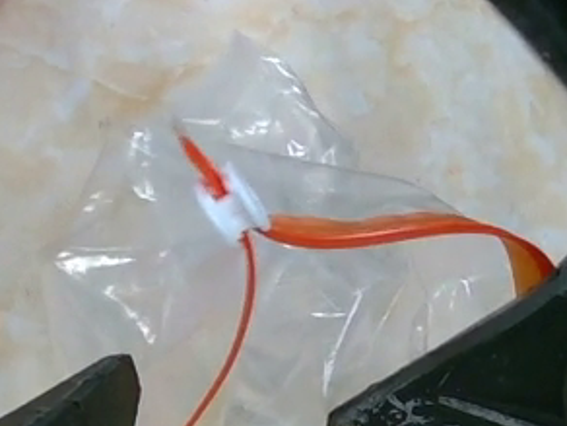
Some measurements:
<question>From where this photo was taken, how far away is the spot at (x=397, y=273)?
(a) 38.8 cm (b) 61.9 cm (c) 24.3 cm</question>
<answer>a</answer>
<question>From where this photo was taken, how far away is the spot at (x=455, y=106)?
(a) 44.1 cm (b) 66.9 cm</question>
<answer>a</answer>
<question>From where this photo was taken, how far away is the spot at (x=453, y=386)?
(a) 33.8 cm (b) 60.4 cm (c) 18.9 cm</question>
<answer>c</answer>
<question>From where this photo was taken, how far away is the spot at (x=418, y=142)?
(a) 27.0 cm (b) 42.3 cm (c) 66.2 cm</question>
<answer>b</answer>
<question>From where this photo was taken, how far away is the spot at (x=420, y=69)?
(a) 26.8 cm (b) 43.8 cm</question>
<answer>b</answer>
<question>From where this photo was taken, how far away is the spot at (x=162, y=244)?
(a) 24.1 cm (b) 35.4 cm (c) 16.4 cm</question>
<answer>b</answer>
